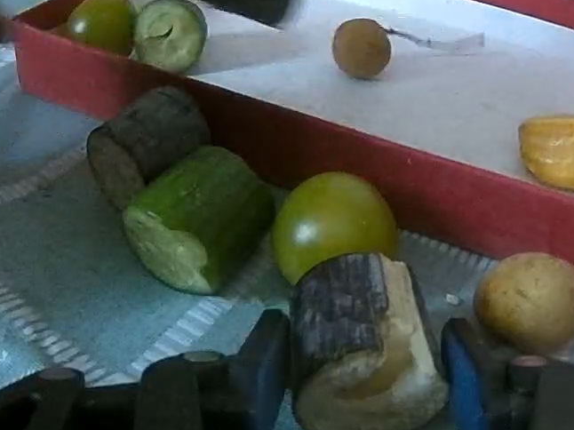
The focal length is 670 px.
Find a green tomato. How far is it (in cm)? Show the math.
Location: (336, 223)
Edge pixels: (269, 239), (388, 206)
Size in pixels = √((388 - 269)² + (239 - 206)²) = 123 px
Actual size ≈ 3.4 cm
Depth = focal length · actual size / size in pixels = 670 · 3.4 / 123 = 18.5 cm
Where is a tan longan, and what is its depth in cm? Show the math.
Location: (530, 303)
Edge pixels: (508, 344), (559, 258)
Size in pixels = √((559 - 508)² + (344 - 258)²) = 100 px
Actual size ≈ 2.7 cm
Depth = focal length · actual size / size in pixels = 670 · 2.7 / 100 = 18.1 cm
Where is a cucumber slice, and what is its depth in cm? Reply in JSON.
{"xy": [169, 33], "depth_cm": 27.1}
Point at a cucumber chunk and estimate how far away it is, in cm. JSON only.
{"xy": [198, 218], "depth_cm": 17.1}
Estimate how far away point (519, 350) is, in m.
0.176
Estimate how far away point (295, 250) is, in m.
0.175
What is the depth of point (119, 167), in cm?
19.3
